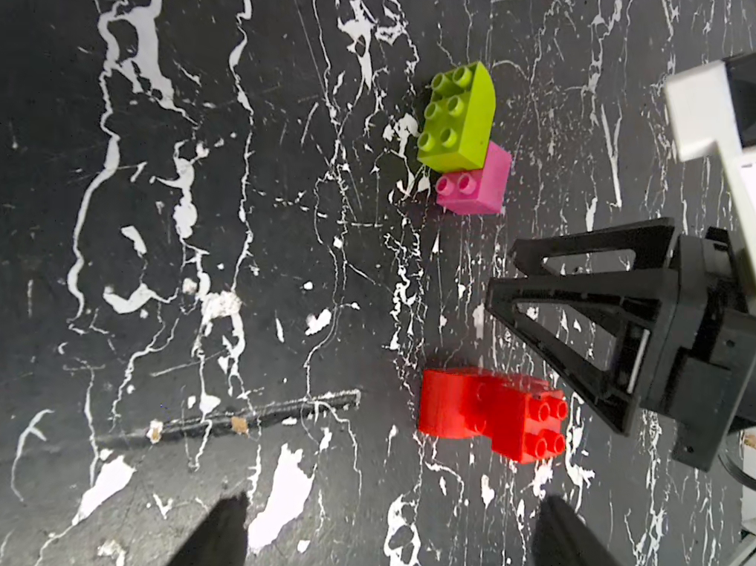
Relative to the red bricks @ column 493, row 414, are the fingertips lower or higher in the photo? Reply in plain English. The fingertips are lower in the photo.
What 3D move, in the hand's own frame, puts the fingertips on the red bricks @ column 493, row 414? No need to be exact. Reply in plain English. Using the gripper's own axes, the move from the fingertips to the red bricks @ column 493, row 414 is 2 inches to the right, 4 inches down and 5 inches forward.
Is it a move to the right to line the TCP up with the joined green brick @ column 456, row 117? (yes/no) yes
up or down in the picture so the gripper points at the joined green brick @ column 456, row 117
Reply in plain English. Aiming the end effector at the joined green brick @ column 456, row 117 requires, in the camera image, a move up.
